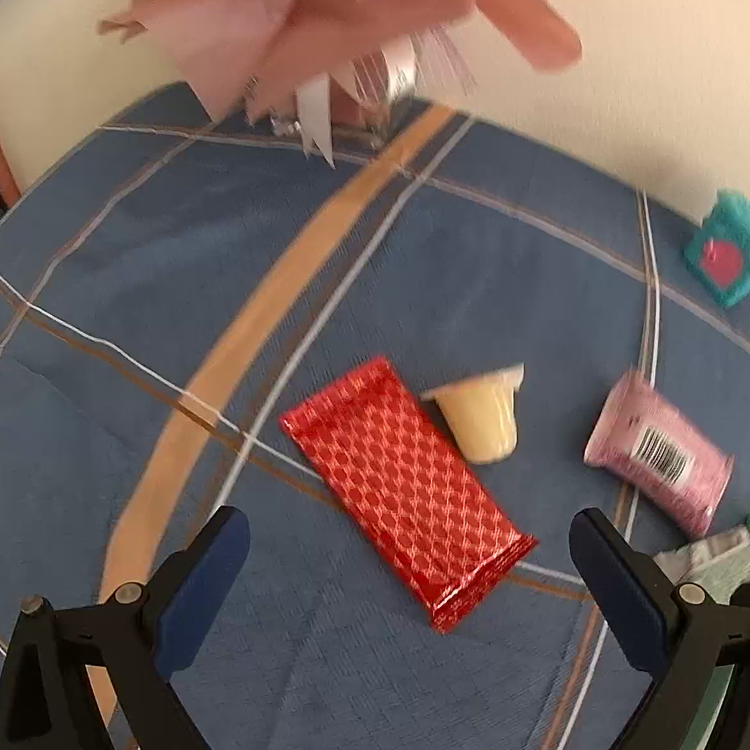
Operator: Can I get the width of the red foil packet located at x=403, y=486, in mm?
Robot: 56 millimetres.
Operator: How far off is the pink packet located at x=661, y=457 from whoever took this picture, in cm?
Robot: 16.5 centimetres.
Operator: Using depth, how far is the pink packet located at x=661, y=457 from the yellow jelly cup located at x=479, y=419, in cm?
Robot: 9.8 centimetres.
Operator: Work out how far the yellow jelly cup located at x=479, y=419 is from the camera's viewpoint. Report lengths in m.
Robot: 0.165 metres.
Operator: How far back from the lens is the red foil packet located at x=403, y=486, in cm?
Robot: 16.8 centimetres.
